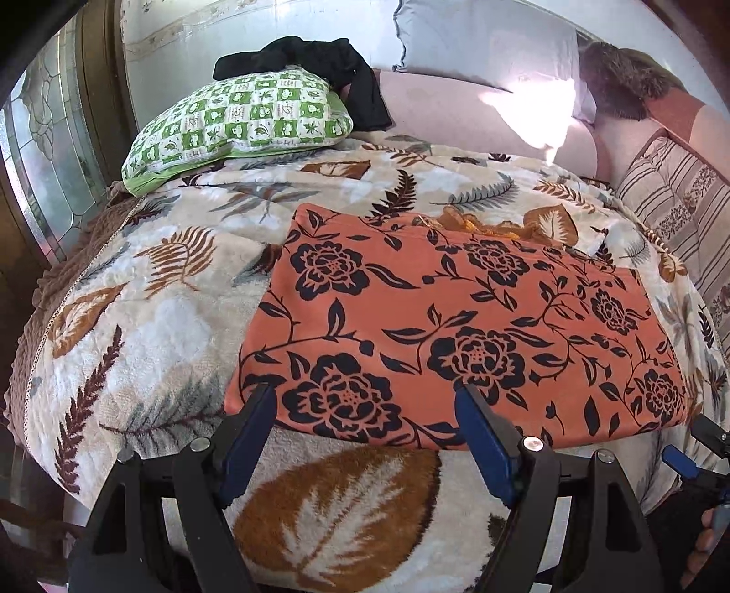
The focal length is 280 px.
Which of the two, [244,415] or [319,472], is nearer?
[244,415]

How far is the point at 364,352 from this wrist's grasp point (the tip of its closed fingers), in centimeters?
7.1

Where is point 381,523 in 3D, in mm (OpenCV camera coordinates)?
(12, 138, 146)

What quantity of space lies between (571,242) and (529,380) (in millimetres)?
337

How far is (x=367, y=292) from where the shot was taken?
0.770 ft

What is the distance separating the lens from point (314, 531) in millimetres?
142

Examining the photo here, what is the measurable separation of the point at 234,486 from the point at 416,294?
203mm

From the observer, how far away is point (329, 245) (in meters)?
0.277

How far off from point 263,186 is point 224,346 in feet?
1.064

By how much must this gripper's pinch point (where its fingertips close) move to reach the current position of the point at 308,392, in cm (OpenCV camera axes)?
(-3.7, 1.8, 5.0)

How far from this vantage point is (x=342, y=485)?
0.161 meters

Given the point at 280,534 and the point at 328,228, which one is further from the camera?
the point at 328,228

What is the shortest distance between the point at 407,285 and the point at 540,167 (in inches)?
23.64

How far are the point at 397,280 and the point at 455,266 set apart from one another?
63 millimetres

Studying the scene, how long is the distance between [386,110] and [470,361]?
23.26 inches

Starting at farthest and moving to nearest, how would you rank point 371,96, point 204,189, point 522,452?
point 371,96, point 204,189, point 522,452

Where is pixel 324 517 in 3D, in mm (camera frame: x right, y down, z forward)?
(-26, 135, 148)

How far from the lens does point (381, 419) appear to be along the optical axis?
0.167 meters

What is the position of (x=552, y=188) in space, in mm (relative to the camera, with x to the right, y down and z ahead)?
(430, -284, 484)

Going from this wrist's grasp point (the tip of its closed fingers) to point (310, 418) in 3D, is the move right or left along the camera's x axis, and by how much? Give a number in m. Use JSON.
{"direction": "left", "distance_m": 0.034}

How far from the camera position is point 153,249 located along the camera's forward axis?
32.7 centimetres

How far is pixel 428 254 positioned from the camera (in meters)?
0.272

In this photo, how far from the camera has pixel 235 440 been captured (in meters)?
0.074

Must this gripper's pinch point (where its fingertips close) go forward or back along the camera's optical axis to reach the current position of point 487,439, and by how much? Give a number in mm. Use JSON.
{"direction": "back", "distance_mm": 50}

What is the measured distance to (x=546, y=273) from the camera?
26.3 centimetres

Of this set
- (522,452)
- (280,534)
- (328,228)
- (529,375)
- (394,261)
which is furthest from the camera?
(328,228)

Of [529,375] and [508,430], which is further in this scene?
[529,375]
